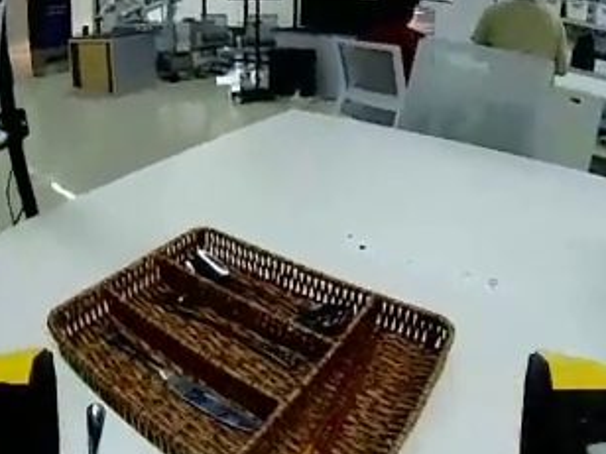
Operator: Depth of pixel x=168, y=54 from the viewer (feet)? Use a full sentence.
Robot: Looking through the camera, pixel x=168, y=54 is about 18.1 ft away.
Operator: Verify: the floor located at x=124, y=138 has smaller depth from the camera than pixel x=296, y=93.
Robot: Yes.
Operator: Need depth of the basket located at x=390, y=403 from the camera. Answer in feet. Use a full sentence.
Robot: The camera is separated from the basket located at x=390, y=403 by 1.2 ft.
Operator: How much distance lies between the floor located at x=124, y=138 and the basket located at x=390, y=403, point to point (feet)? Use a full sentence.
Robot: In the real scene, the floor located at x=124, y=138 and the basket located at x=390, y=403 are separated by 12.3 ft, point to point.
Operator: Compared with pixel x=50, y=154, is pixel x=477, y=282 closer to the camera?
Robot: Yes.
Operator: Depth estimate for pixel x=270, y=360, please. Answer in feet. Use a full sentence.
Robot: Along the camera's viewing axis, pixel x=270, y=360 is 1.4 ft out.
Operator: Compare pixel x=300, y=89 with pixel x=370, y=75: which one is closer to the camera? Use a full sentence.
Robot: Between pixel x=300, y=89 and pixel x=370, y=75, the one more in the foreground is pixel x=370, y=75.
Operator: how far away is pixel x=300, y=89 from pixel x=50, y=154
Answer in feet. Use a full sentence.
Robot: The direct distance between pixel x=50, y=154 and pixel x=300, y=89 works out to 9.9 ft.
